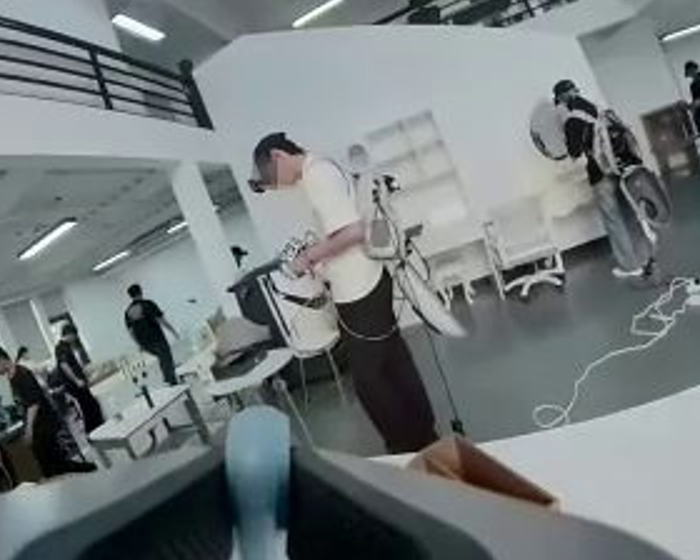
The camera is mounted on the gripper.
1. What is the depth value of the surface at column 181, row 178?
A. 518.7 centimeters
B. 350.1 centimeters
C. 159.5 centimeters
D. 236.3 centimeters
B
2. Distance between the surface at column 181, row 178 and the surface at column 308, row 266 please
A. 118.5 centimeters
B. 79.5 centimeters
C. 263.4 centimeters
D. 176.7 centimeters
C
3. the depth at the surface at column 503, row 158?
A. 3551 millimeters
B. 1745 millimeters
A
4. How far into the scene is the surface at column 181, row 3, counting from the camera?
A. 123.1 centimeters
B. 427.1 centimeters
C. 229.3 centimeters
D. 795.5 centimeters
B
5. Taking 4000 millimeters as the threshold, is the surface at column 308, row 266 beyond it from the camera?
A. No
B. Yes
A
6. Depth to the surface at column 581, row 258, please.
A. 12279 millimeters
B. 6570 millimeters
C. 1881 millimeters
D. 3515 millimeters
D
